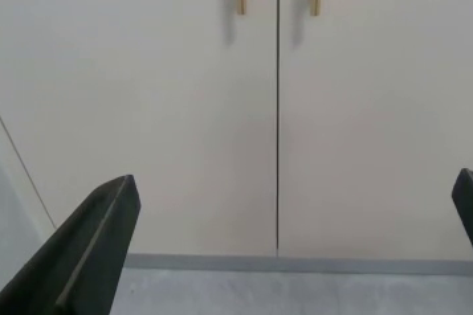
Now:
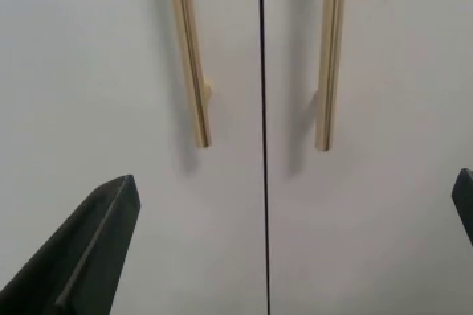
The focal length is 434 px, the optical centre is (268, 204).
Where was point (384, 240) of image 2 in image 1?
[352, 96]
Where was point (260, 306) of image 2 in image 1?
[271, 158]
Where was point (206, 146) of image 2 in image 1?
[242, 14]
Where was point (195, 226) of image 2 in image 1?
[233, 83]
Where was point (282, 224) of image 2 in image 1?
[288, 82]
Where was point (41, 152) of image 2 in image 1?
[147, 24]
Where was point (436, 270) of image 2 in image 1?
[388, 124]
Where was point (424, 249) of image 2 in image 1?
[378, 104]
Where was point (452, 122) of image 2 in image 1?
[385, 4]
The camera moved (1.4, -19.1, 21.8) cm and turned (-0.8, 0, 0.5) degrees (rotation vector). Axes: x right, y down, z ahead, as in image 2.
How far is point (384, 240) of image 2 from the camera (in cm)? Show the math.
Same point in image 1: (352, 96)
Lens distortion: small
With the camera's turn undone = (352, 96) rotated by (0.8, 0, -0.5) degrees = (351, 89)
Shift in y = 89 - 240 = -151 px
Pixels from centre = 89 - 204 = -115 px
Depth = (focal length * move down - pixels from centre * move ahead) / shift = (434 * (-19.1) - (-115) * 21.8) / (-151) = (-8289.4 - (-2507)) / (-151) = -5782.4 / (-151) = 38.3 cm
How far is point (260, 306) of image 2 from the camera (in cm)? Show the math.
Same point in image 1: (271, 158)
Lens distortion: small
With the camera's turn undone = (271, 158) rotated by (0.8, 0, -0.5) degrees = (271, 152)
Shift in y = 152 - 306 = -154 px
Pixels from centre = 152 - 204 = -52 px
Depth = (focal length * move down - pixels from centre * move ahead) / shift = (434 * (-19.1) - (-52) * 21.8) / (-154) = (-8289.4 - (-1133.6)) / (-154) = -7155.8 / (-154) = 46.5 cm
